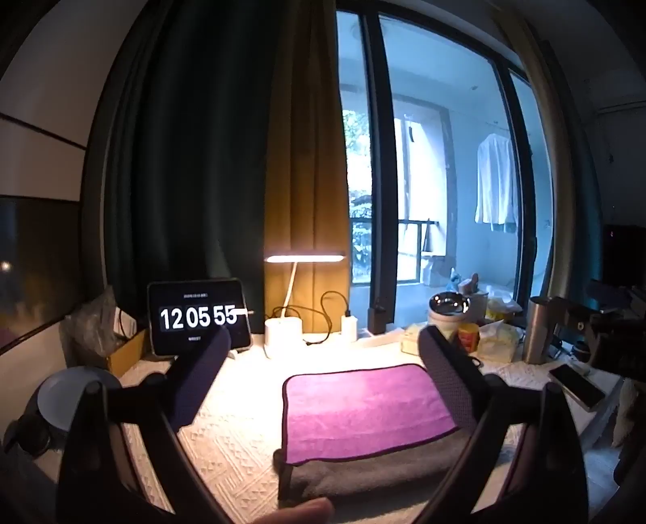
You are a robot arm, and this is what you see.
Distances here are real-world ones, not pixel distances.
[request] Distance from pixel (502, 307) to pixel (445, 350)?
[reply] Best guess: 718 mm.
[request] What's the range from the camera to pixel (129, 329)?
[reply] 408 mm.
[request] Out of pixel (460, 447) and pixel (289, 186), which one is the farther away?
[reply] The farther one is pixel (289, 186).
[request] Which has the larger distance to the camera, pixel (445, 350) or pixel (346, 350)?
[reply] It would be pixel (346, 350).
[request] Is pixel (502, 307) nearer to the point the photo was taken from than pixel (198, 66)? Answer yes or no.
[reply] no
[request] how far is it pixel (198, 66) to pixel (289, 186)
[reply] Straight line: 468 mm.
